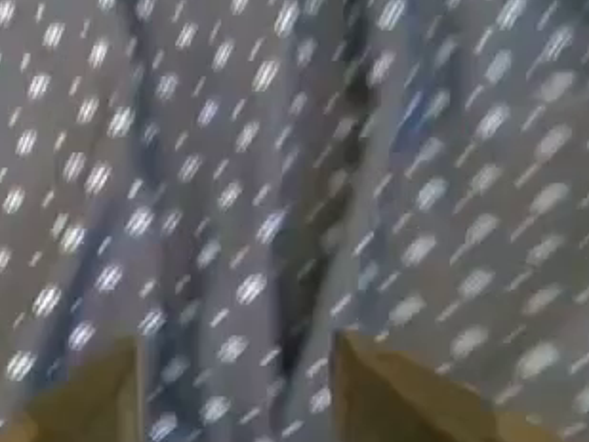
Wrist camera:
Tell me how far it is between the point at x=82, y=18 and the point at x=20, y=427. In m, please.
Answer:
0.139
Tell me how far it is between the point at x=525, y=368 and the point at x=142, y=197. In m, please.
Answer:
0.113
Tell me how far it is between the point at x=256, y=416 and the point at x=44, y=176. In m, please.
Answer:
0.085
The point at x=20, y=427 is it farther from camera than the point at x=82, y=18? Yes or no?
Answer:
No
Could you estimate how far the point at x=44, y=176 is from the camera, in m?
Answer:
0.159
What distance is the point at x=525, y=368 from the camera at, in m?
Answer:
0.178
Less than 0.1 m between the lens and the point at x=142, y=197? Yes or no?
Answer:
No
